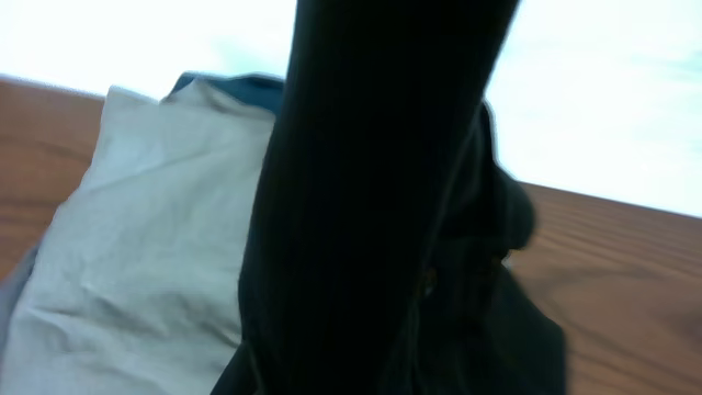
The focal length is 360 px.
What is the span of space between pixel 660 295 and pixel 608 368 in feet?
0.27

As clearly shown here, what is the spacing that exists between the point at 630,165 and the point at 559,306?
0.483 ft

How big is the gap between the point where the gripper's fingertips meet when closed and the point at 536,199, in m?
0.30

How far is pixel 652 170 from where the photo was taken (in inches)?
12.47

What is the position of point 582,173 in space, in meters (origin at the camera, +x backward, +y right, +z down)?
(-0.334, 0.217, -0.023)

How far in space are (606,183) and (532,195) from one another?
0.224 feet

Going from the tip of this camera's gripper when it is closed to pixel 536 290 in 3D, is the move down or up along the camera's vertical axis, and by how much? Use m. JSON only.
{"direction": "down", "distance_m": 0.043}

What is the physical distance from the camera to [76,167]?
1.177 feet

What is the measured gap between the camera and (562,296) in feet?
0.96

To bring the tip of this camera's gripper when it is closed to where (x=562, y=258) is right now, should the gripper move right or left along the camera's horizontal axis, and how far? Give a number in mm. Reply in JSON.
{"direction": "right", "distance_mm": 183}

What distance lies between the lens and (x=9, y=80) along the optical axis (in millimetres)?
415

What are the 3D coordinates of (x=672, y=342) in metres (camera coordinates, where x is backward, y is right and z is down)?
(-0.274, 0.248, 0.112)

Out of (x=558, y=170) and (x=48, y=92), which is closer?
(x=558, y=170)

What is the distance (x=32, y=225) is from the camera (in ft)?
1.07

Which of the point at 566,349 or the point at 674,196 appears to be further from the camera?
the point at 674,196

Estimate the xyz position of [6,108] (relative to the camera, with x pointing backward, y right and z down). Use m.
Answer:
(-0.399, -0.393, -0.102)

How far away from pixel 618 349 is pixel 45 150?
0.56m

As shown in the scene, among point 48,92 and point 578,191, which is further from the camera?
point 48,92

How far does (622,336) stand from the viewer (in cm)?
27.7

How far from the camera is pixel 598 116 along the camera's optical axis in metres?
0.30

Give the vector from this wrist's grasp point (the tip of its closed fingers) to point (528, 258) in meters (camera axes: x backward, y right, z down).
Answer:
(-0.213, 0.153, 0.019)

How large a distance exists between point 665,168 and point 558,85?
4.92 inches

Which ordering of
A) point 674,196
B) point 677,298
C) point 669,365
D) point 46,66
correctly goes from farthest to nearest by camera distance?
point 46,66 > point 674,196 > point 677,298 > point 669,365

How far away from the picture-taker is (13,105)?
401mm

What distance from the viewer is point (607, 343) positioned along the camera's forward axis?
0.27 meters

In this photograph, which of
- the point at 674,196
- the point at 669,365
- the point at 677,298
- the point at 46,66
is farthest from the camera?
the point at 46,66

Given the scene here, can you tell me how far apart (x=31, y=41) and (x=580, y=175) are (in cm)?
59.1
